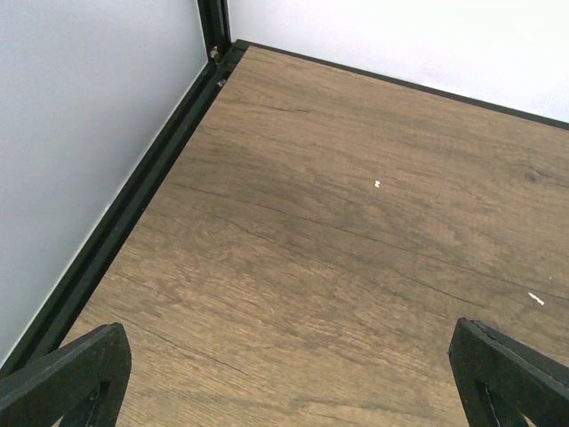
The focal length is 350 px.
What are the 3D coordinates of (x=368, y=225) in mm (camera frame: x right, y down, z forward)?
(81, 9, 349)

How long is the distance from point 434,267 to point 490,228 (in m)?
0.080

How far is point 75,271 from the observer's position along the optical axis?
1.165 feet

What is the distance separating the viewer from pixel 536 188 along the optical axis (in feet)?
1.248

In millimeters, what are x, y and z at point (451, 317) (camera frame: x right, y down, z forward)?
(145, 89, 308)

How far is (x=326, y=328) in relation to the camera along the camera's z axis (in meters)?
0.299

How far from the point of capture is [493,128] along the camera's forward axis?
421 mm

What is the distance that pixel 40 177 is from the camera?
0.301m

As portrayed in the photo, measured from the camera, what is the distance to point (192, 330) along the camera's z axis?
29.3 centimetres

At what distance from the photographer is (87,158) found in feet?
1.140

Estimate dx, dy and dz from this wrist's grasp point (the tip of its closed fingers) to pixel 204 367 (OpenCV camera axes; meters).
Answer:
(-0.068, 0.087, 0.185)

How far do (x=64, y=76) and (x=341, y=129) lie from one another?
28.1cm

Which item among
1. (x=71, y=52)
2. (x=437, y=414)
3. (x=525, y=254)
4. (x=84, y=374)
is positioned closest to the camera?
(x=84, y=374)

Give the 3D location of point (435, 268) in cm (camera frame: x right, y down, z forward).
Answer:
(14.0, 4.9, 33.0)

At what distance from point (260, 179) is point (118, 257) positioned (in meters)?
0.157

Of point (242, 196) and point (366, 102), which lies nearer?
point (242, 196)

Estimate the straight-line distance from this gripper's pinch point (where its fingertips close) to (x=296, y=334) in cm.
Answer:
21.1

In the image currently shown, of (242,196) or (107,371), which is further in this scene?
(242,196)

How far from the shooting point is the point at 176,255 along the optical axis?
12.81 inches

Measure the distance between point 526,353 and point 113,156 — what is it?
15.93 inches

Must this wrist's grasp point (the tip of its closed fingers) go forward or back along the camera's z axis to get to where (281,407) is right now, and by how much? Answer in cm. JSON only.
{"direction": "forward", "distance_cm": 17.3}

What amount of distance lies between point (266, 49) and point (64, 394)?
0.512m

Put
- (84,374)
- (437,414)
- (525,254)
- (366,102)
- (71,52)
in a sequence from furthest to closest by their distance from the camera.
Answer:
(366,102)
(525,254)
(71,52)
(437,414)
(84,374)

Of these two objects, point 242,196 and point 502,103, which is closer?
point 242,196

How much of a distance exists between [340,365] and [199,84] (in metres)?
0.410

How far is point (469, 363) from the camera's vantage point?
86mm

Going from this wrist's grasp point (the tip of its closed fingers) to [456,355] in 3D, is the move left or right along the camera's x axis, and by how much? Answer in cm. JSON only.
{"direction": "right", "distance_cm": 4.4}
